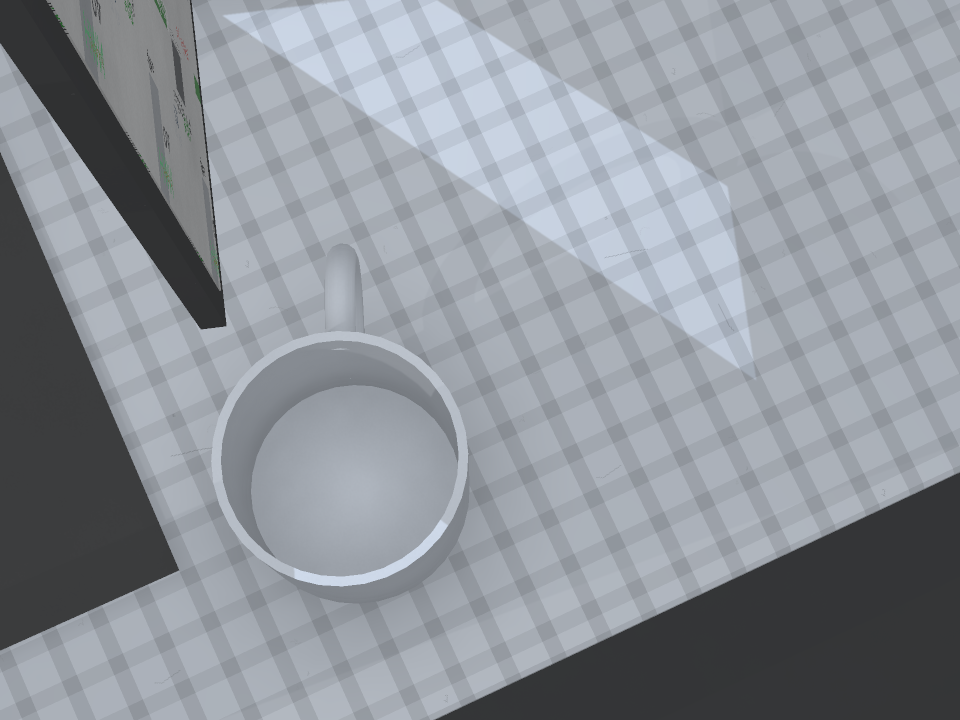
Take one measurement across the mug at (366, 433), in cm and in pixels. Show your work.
Physical span ≈ 7.9 cm
Endpoints: (273, 569), (419, 359)
Apparent span = √((419 − 273)² + (569 − 359)²) = 256 px
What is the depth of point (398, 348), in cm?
68.3
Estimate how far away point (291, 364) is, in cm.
70.2
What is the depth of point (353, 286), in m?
0.70
